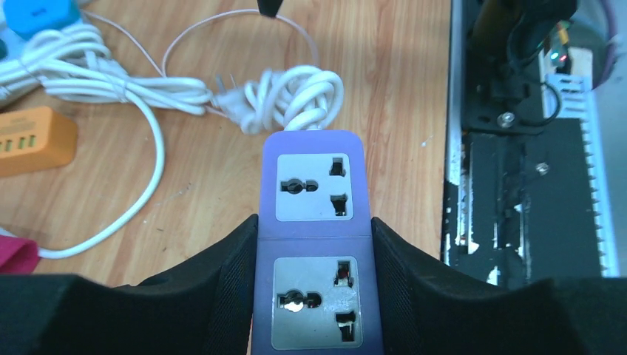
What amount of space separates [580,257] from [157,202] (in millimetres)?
358

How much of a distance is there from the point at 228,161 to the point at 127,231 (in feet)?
0.355

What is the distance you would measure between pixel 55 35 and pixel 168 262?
25.8cm

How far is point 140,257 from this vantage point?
0.275 metres

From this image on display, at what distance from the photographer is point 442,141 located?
0.292m

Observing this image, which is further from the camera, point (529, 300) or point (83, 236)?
point (83, 236)

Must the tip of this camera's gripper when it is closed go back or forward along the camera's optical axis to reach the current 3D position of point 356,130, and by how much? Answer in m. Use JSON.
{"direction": "forward", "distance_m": 0.152}

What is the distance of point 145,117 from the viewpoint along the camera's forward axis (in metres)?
0.324

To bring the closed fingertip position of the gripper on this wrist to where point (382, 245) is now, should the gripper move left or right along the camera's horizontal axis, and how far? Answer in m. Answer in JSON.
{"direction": "right", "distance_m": 0.024}

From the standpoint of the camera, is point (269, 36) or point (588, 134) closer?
point (588, 134)

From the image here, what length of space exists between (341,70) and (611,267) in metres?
0.283

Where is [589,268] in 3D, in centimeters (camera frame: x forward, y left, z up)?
(24.3, -20.9, -6.8)

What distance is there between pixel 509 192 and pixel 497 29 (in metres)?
0.141

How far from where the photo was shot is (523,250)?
25.3cm

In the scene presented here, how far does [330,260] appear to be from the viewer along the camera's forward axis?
0.427 feet

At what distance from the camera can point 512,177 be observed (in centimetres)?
27.5

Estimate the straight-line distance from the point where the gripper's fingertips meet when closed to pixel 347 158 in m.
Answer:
0.032

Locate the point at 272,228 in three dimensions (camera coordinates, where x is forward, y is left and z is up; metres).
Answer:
(0.136, 0.020, -0.020)

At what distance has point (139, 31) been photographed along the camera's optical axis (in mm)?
364

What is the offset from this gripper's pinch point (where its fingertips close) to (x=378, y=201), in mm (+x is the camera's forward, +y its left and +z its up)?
(128, -52, 1)

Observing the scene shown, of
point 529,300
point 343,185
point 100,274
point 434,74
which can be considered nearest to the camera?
point 529,300

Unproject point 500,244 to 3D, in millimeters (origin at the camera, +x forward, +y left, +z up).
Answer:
(258, -147, -52)

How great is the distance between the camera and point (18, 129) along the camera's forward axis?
291mm

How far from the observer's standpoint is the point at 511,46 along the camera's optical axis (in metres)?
0.273

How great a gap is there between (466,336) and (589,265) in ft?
0.878

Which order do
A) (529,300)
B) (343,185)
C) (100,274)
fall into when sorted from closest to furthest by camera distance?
1. (529,300)
2. (343,185)
3. (100,274)

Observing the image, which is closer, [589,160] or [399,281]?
[399,281]
